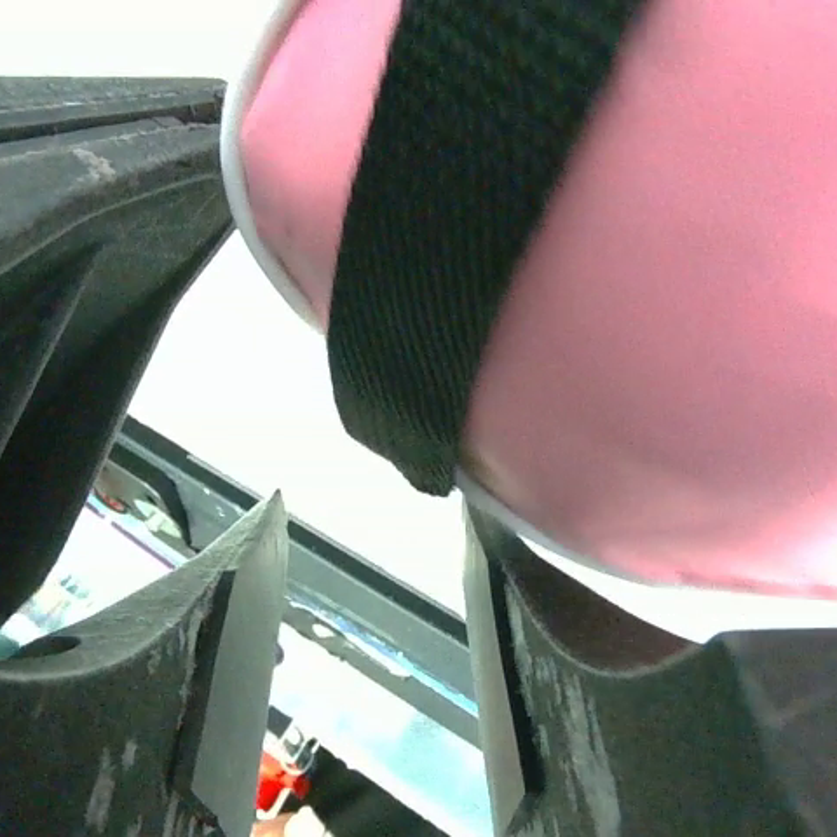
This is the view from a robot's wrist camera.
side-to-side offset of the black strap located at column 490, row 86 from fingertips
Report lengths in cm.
1.3 cm right

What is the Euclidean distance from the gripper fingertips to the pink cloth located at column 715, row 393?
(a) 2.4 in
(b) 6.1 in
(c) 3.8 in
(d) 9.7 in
c

